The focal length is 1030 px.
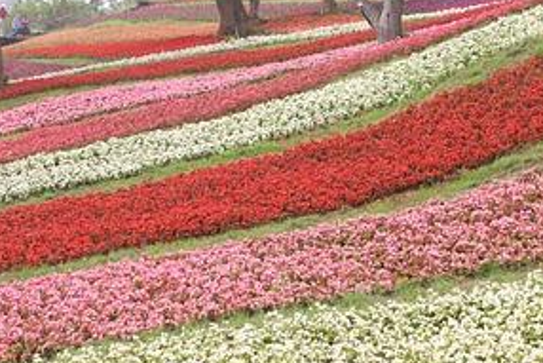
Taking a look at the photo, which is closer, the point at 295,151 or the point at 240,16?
the point at 295,151

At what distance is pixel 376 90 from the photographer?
23225 mm

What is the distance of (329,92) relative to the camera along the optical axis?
24.6 meters

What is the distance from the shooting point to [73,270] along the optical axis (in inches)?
601

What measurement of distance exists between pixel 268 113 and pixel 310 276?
10.9 metres

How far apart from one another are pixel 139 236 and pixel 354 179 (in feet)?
12.4

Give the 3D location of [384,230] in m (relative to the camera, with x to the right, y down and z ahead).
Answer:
(1.63, 0.71, 14.85)

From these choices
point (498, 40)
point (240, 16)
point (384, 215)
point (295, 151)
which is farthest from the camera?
point (240, 16)

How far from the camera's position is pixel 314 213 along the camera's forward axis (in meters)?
16.6

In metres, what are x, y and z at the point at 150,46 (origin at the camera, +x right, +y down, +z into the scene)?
(-5.85, -6.54, 50.53)

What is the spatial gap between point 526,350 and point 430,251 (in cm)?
383

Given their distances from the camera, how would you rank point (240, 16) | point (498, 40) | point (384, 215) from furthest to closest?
point (240, 16) > point (498, 40) > point (384, 215)

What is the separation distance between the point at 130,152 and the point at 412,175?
317 inches

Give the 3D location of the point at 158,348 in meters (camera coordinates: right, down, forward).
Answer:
(-1.26, 1.87, 11.51)

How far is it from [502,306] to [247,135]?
1144 cm

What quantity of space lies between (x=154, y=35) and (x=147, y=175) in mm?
37025

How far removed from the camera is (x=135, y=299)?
13.4 meters

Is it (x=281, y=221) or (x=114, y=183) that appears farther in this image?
(x=114, y=183)

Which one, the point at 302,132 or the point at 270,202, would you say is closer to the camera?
the point at 270,202

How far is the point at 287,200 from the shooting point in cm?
1695

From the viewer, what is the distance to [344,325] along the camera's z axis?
1158cm

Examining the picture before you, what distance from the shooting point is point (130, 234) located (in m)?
16.5

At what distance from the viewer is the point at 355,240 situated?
14669mm
